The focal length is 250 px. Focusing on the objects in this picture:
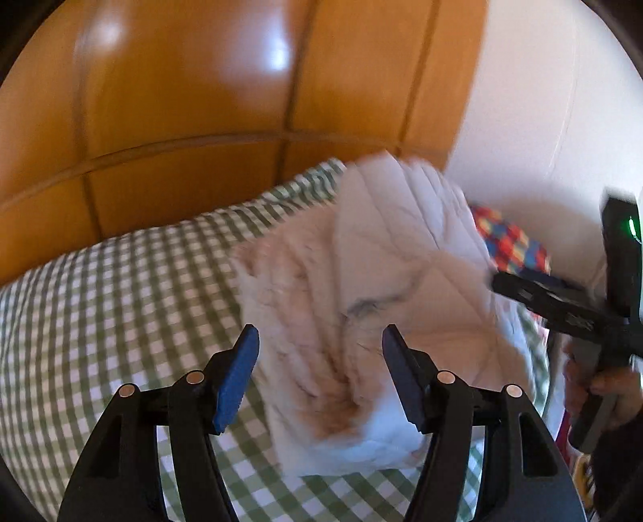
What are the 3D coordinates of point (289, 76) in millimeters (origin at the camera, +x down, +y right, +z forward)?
(-355, -58, 351)

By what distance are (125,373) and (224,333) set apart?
0.377ft

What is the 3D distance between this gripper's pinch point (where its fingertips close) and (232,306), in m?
0.151

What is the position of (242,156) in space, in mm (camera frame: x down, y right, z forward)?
(-212, -147, 418)

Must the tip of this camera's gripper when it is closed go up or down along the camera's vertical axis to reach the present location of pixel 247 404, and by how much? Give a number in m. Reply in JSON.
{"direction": "down", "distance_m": 0.080}

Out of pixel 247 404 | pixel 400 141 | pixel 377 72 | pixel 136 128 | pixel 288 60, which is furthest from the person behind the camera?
pixel 400 141

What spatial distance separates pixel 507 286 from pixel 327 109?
470 mm

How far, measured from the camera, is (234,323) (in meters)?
0.234

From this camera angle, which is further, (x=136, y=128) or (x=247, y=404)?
(x=136, y=128)

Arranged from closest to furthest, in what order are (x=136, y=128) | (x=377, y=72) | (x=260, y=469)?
(x=260, y=469), (x=136, y=128), (x=377, y=72)

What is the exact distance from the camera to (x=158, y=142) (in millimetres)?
298

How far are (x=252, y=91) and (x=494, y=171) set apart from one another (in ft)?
2.804

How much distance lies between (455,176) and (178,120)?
958 millimetres

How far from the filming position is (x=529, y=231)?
26.97 inches

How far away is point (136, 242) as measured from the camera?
29.7cm

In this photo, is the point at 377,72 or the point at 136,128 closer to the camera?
the point at 136,128

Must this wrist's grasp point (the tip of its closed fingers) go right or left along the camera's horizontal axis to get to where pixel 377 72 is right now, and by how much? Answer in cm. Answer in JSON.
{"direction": "right", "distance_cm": 13.3}

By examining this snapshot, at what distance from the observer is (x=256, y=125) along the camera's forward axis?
0.390 metres

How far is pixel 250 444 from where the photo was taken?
6.17 inches

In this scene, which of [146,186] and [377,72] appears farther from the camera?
[377,72]

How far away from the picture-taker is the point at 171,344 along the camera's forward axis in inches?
7.97

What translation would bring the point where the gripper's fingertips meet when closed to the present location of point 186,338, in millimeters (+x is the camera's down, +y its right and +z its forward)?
(33, -131, 80)

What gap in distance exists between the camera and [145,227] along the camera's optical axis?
37.2 cm

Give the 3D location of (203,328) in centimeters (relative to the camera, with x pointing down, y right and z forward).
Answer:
(6.0, -11.8, 22.3)

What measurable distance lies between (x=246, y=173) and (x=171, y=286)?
28.6cm

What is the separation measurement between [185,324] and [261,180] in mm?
353

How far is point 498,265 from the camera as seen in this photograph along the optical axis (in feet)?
1.144
